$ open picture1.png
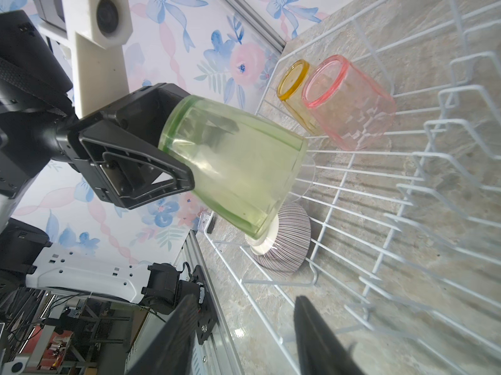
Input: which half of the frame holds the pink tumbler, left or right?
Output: Right
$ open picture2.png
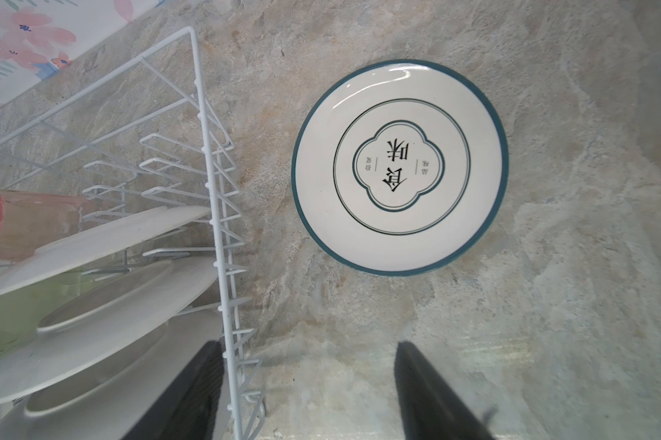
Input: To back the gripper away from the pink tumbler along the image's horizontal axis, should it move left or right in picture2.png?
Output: Right
